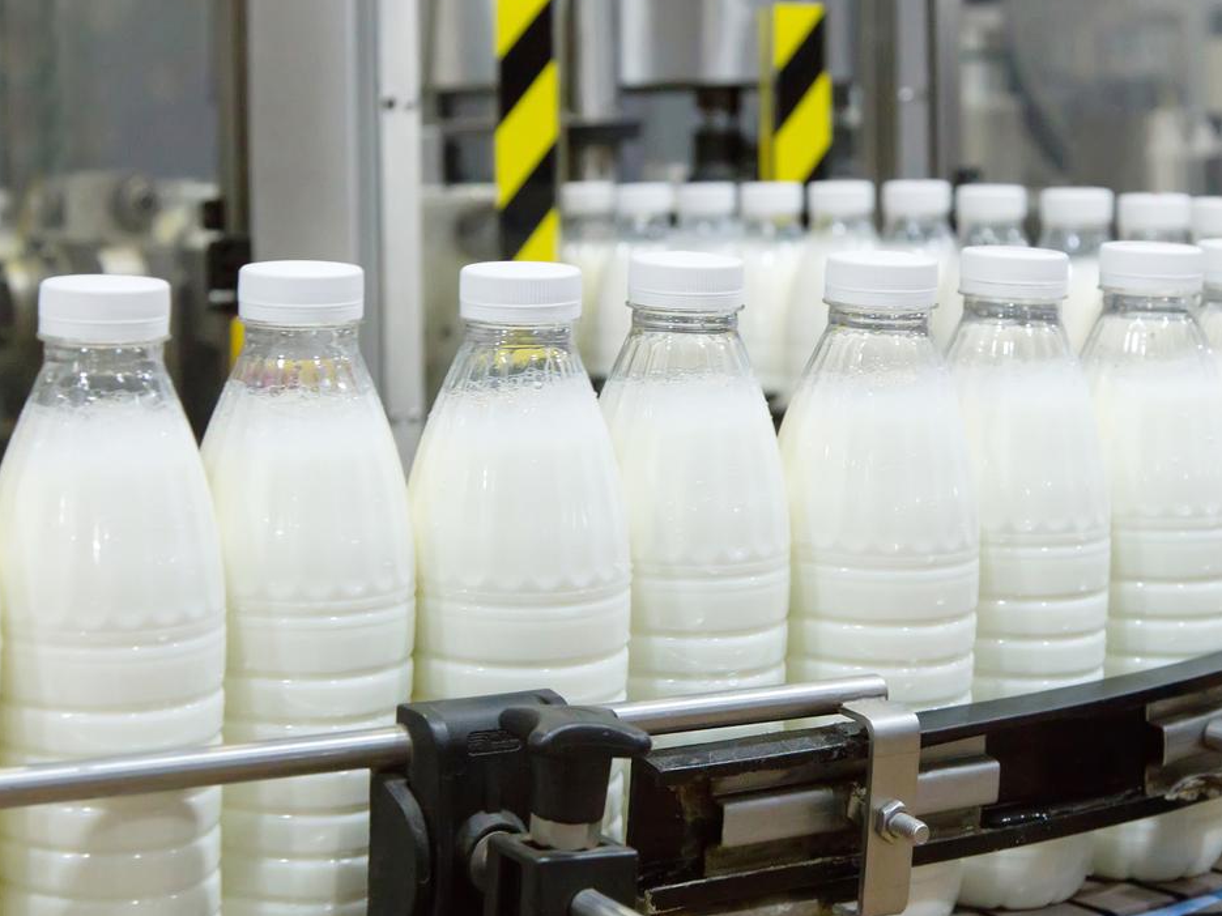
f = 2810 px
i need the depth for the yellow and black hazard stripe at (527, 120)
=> 1.914 metres.
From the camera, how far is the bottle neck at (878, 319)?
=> 1.043 metres.
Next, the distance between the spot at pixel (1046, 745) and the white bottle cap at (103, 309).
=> 0.384 metres.
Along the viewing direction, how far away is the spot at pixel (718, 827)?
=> 0.972 metres.
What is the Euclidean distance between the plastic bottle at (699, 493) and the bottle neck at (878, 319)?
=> 0.101 metres.
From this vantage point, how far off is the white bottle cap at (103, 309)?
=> 0.915 metres.
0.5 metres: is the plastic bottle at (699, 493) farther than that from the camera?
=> Yep.
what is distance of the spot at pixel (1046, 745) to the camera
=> 1.049 metres.
